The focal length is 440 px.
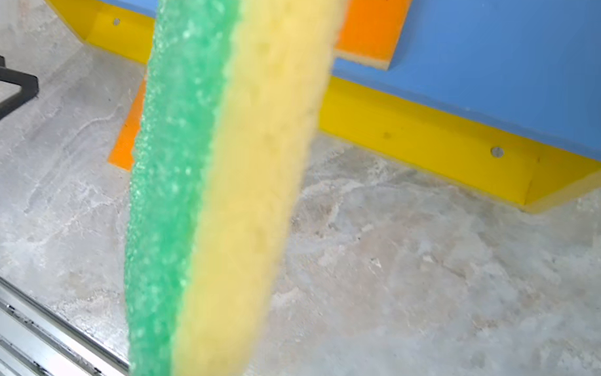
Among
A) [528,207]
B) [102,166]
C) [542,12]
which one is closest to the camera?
[542,12]

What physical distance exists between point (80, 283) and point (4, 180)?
0.538ft

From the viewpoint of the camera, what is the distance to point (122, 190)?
18.28 inches

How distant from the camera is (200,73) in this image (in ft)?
0.217

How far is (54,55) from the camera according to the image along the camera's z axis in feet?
1.664

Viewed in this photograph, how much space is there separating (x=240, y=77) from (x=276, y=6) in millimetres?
11

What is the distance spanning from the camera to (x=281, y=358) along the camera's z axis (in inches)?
16.87

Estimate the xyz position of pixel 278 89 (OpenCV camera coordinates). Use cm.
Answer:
(-0.4, -1.4, 6.9)

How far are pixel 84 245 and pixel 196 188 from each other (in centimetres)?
44.6

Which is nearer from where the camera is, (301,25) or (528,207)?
(301,25)

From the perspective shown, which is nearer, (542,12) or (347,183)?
(542,12)

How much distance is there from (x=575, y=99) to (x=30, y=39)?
57.1 cm

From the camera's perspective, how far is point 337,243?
45.0cm

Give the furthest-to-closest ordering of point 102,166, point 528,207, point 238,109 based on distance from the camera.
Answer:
point 102,166 → point 528,207 → point 238,109

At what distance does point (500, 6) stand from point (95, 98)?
0.408 m

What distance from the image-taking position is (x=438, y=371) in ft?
1.400

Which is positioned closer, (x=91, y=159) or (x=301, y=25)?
(x=301, y=25)

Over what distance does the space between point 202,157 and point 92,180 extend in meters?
0.458

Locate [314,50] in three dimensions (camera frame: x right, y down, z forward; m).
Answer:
(0.002, -0.020, 0.070)

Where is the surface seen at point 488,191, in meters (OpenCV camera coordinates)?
(0.154, 0.000, 0.447)

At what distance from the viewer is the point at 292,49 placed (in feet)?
0.224

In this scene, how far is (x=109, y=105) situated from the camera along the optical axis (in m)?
0.489

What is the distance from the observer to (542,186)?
418 millimetres
